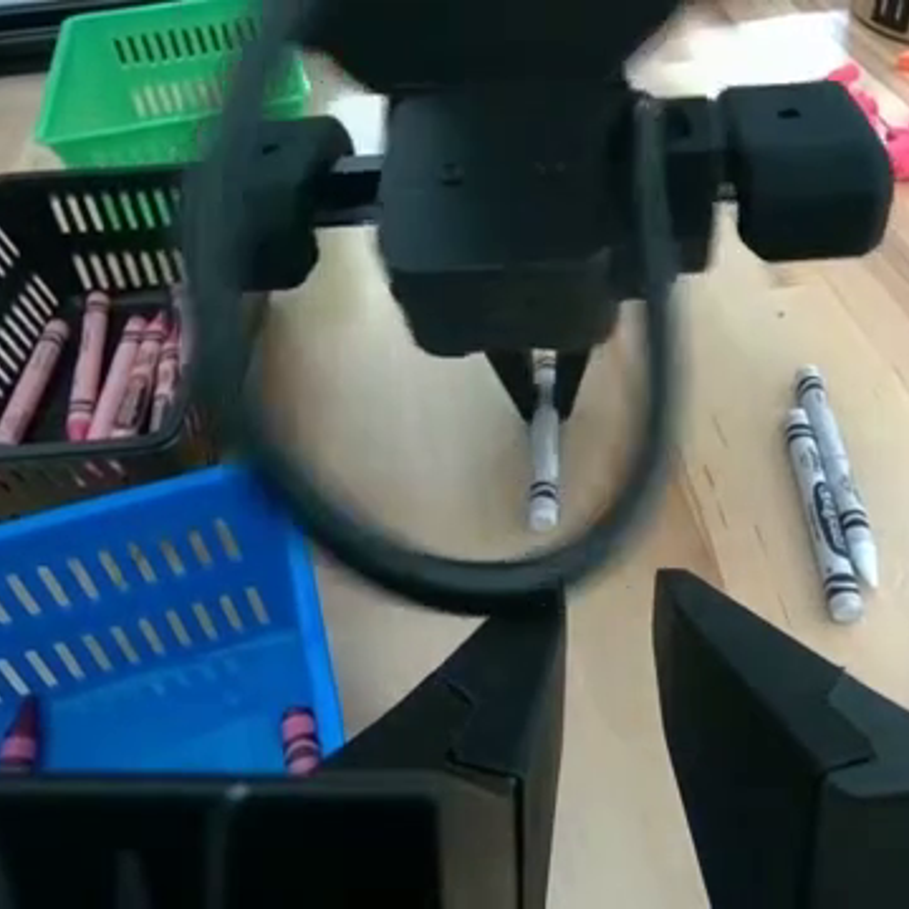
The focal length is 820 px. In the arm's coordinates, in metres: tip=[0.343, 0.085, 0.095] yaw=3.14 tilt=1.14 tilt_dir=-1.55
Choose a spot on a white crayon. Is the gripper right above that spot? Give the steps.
White crayon: at (844, 607)
Spot straight below the gripper: (611, 874)
Gap right in the image ≈ 0.069 m
Gap up in the image ≈ 0.068 m
Image right, in the arm's axes = (cos(yaw), sin(yaw)) = (cos(3.14), sin(3.14)) = (-1.000, 0.002)
Image up, in the arm's axes = (-sin(yaw), cos(yaw)) = (-0.002, -1.000)
Move = gap right * image right + gap up * image up = 0.069 * (-1.000, 0.002) + 0.068 * (-0.002, -1.000) = (-0.069, -0.068) m
New position = tip + move = (0.343, 0.085) + (-0.069, -0.068) = (0.274, 0.017) m
Distance to move = sqrt((-0.069)^2 + (-0.068)^2) = 0.097 m
Lined up (within 0.02 m)? 0.097 >= 0.02, so no
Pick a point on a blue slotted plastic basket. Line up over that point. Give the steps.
Blue slotted plastic basket: at (127, 604)
Spot straight below the gripper: (611, 874)
Gap right in the image ≈ -0.119 m
Gap up in the image ≈ 0.057 m
Image right, in the arm's axes = (cos(yaw), sin(yaw)) = (cos(3.14), sin(3.14)) = (-1.000, 0.002)
Image up, in the arm's axes = (-sin(yaw), cos(yaw)) = (-0.002, -1.000)
Move = gap right * image right + gap up * image up = -0.119 * (-1.000, 0.002) + 0.057 * (-0.002, -1.000) = (0.119, -0.057) m
New position = tip + move = (0.343, 0.085) + (0.119, -0.057) = (0.462, 0.028) m
Distance to move = sqrt(0.119^2 + (-0.057)^2) = 0.132 m
Already lined up (within 0.02 m)? 0.132 >= 0.02, so no
